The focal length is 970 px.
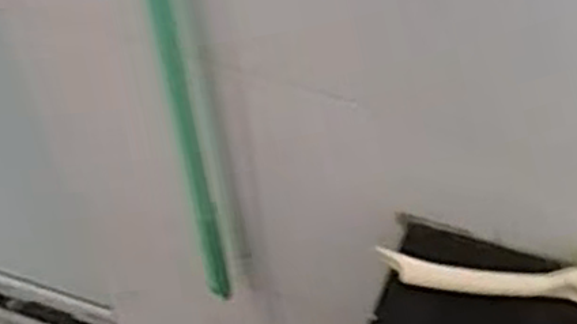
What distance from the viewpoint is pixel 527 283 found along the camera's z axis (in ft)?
2.231

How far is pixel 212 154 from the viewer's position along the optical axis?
82.7cm

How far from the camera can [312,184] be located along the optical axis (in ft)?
2.625

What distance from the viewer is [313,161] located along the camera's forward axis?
78.3 centimetres

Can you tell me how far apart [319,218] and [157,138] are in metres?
0.703

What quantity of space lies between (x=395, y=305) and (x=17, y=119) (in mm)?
900

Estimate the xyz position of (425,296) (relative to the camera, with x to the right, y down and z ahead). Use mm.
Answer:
(99, 97, 695)

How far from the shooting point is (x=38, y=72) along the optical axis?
4.607ft

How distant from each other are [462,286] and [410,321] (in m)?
0.045

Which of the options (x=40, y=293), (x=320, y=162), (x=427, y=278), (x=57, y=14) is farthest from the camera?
(x=40, y=293)

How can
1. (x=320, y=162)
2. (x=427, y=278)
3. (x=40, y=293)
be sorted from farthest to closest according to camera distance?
(x=40, y=293) > (x=320, y=162) > (x=427, y=278)

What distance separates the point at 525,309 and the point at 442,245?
0.245 ft

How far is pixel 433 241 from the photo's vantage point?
2.314ft

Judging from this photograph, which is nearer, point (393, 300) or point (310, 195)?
point (393, 300)

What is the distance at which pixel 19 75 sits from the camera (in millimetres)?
1405

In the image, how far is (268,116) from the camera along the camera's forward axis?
0.780 meters

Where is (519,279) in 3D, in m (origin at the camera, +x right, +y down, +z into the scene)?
(0.164, 0.084, 0.682)

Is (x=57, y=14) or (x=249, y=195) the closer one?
(x=249, y=195)

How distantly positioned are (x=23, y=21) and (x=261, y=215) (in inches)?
25.54

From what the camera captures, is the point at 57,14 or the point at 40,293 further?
the point at 40,293

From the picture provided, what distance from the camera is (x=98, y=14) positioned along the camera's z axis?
4.357ft

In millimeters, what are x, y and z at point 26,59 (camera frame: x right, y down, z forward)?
(-367, -143, 1393)

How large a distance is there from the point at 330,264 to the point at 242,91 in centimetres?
18.2
